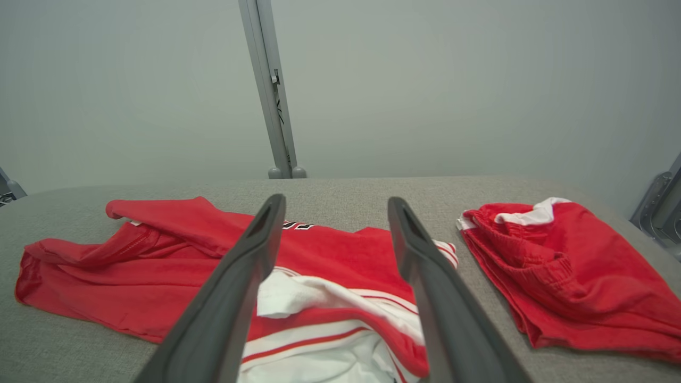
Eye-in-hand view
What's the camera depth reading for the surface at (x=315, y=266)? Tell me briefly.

Looks like 23.8 centimeters.

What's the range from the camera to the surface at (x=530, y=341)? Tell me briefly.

18.6 centimeters.

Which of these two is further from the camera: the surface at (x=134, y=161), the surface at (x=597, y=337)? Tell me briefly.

That's the surface at (x=134, y=161).

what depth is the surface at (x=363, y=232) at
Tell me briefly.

I'd estimate 26.5 centimeters.

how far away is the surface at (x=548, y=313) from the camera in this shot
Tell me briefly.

The depth is 19.3 centimeters.

